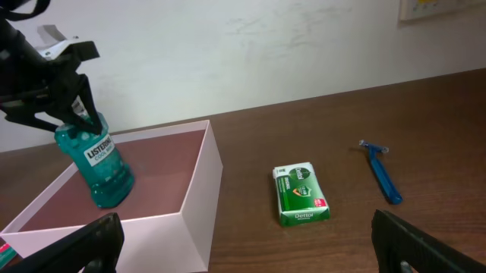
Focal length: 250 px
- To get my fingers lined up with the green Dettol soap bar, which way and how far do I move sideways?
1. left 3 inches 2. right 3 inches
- 2. right 3 inches
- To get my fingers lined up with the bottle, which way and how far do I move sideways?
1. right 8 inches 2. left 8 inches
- 2. left 8 inches
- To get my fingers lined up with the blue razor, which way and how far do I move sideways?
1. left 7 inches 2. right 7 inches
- 2. right 7 inches
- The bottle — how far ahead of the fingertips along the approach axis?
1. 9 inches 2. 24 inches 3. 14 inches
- 1. 9 inches
